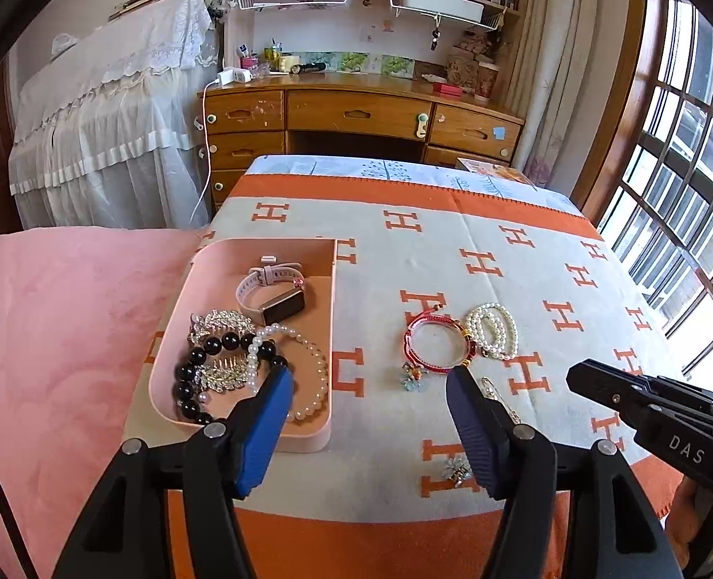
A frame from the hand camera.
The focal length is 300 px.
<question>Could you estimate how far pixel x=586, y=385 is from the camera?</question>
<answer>0.132 m</answer>
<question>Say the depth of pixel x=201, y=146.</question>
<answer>1.004 m</answer>
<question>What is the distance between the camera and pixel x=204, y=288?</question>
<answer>0.260 m</answer>
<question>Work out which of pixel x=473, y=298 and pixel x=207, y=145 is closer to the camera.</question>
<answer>pixel x=473, y=298</answer>
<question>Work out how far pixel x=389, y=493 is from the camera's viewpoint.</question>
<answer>0.171 m</answer>
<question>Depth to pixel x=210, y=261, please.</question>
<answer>0.264 m</answer>
